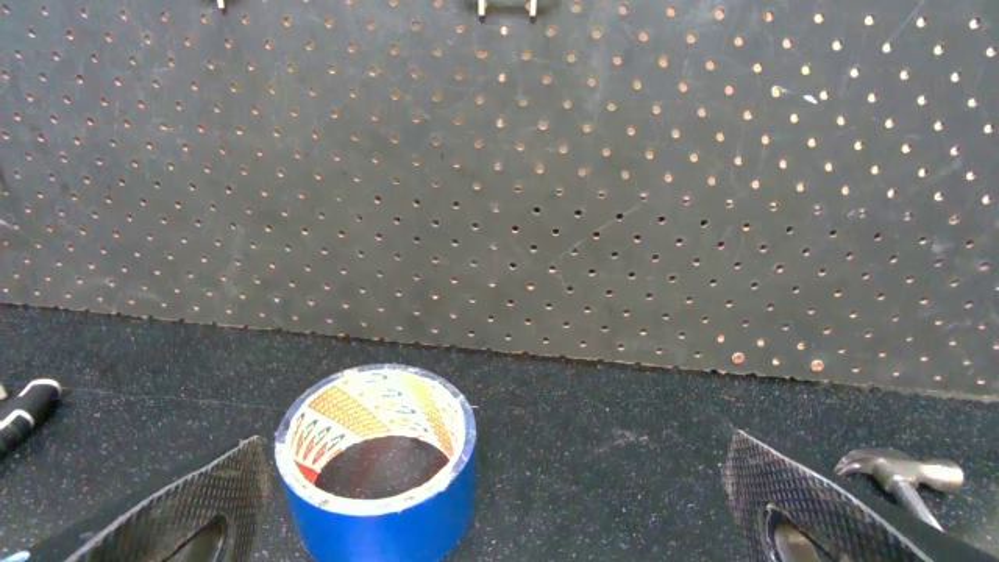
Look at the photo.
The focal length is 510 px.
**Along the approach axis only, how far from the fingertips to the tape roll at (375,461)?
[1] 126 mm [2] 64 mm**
1

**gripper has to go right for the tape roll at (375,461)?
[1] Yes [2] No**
2

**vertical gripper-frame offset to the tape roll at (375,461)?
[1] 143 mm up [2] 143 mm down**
2

